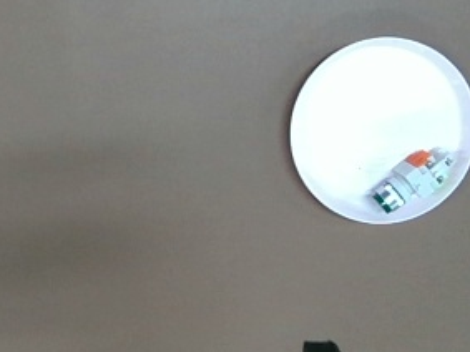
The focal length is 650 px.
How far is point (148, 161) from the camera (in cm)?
65.1
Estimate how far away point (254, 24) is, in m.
0.64
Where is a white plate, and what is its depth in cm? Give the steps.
Pixel: (387, 98)
Edges: (384, 39), (384, 223)
Apparent span = 223 - 39 = 184 px
Physical span: about 18.3 cm
Depth = focal length * physical span / apparent span = 650 * 18.3 / 184 = 64.6 cm
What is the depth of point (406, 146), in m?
0.65
